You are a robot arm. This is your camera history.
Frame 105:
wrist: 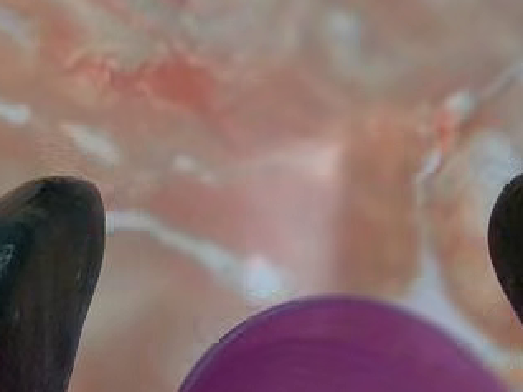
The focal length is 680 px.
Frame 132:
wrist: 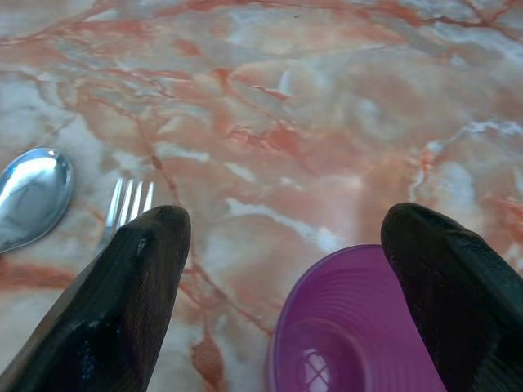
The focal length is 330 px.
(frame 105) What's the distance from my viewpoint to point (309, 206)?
Relative to the camera, point (309, 206) sits at a depth of 24.1 cm.
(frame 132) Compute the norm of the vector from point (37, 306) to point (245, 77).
Straight-line distance, point (37, 306) to point (245, 77): 21.4 cm.
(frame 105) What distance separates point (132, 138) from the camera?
Point (132, 138) lies at roughly 23.3 cm from the camera.
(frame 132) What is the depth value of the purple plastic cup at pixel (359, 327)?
The distance between the lens and the purple plastic cup at pixel (359, 327) is 17.6 cm.
